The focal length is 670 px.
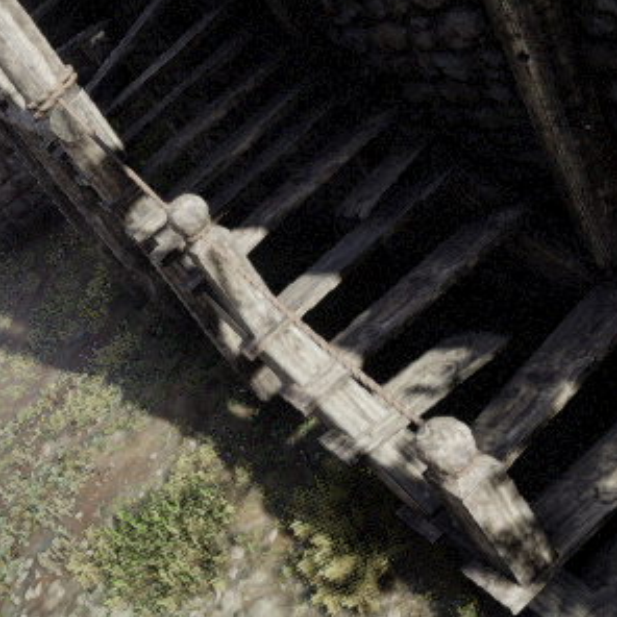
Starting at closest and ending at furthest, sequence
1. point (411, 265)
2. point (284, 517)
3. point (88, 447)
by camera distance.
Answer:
1. point (284, 517)
2. point (411, 265)
3. point (88, 447)

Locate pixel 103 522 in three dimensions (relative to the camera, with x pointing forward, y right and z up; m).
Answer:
(7.34, -2.39, -2.47)

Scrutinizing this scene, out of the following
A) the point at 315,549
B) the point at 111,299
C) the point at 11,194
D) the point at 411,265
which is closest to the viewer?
the point at 315,549

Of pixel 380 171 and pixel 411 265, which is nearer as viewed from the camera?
pixel 380 171

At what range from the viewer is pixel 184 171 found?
12.4 meters

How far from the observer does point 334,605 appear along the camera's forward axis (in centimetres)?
523

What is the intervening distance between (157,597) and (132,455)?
2143 millimetres

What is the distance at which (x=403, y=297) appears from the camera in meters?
5.13

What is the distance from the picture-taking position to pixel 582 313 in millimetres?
5042

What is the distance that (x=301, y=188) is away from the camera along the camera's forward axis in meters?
5.42

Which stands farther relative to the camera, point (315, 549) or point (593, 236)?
point (315, 549)

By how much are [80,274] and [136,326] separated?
11.6 ft

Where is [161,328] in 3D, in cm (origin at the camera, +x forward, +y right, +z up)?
(971, -225, -30)

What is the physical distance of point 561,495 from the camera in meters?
4.54

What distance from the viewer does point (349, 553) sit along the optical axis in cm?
551

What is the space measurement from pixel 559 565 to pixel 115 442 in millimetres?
5559

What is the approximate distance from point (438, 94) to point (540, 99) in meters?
1.13

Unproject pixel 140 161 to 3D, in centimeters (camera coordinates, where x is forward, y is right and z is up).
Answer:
(1441, -380, 326)

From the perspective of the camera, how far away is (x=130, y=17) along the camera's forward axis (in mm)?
8710

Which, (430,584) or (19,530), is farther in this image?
(19,530)

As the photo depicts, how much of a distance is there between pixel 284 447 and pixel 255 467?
0.37 metres

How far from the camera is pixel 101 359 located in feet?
32.7

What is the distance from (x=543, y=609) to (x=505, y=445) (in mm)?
995
